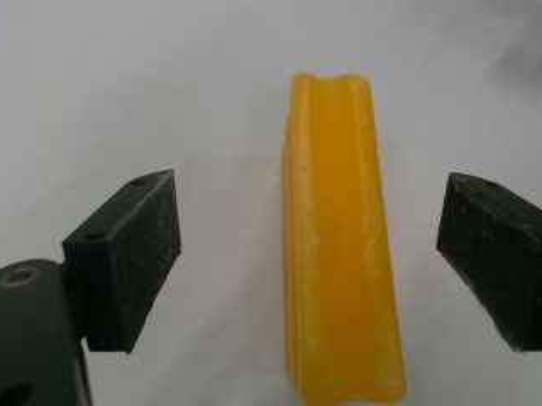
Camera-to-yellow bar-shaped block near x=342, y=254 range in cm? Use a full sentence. The distance between the lens and the yellow bar-shaped block near x=342, y=254 is 11.3 cm.
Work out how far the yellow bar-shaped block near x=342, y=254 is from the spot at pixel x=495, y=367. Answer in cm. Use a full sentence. The segment joining the yellow bar-shaped block near x=342, y=254 and the spot at pixel x=495, y=367 has a length of 11.4 cm.
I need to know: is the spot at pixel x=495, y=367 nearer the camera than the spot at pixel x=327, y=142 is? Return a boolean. false
